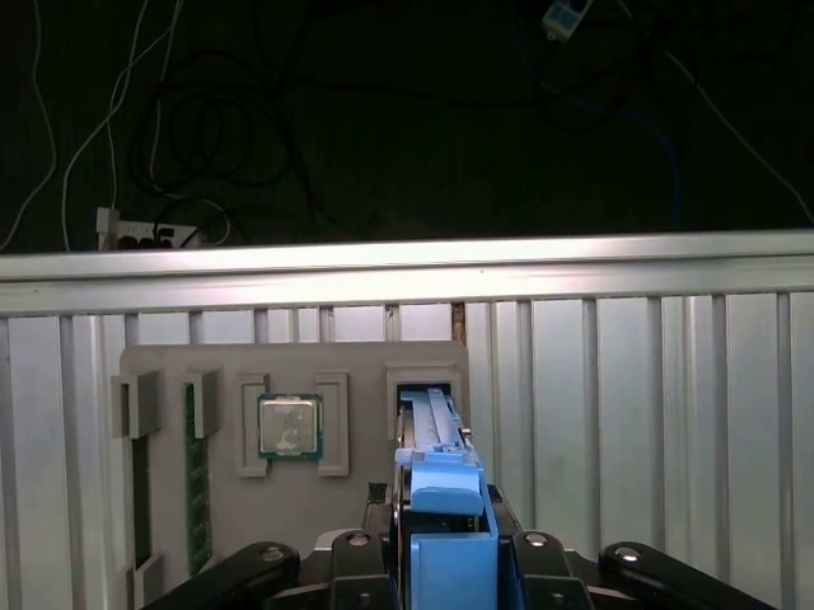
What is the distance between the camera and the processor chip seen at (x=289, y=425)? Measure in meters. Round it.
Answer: 0.29 meters.
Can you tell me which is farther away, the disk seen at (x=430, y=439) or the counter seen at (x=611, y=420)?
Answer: The counter.
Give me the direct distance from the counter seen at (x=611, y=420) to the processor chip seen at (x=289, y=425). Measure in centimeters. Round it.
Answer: 19 centimeters.
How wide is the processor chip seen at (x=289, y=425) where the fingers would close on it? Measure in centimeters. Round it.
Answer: 4 centimeters.
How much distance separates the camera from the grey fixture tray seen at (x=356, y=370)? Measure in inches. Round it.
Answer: 12 inches.
